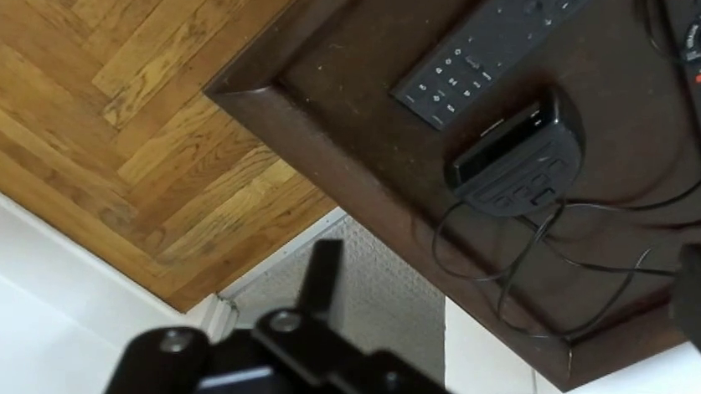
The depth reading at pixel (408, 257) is 49 cm.
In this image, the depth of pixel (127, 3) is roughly 117 cm.
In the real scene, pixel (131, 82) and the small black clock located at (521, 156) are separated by 107 cm, point to point.
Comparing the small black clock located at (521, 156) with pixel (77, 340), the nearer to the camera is the small black clock located at (521, 156).
